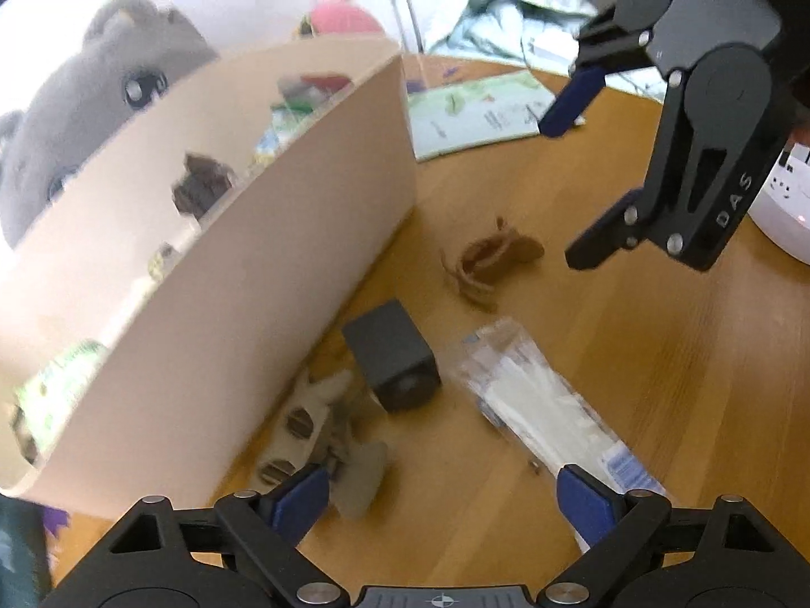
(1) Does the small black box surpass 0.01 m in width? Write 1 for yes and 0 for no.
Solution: 1
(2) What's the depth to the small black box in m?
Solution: 0.187 m
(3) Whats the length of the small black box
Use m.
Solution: 0.051 m
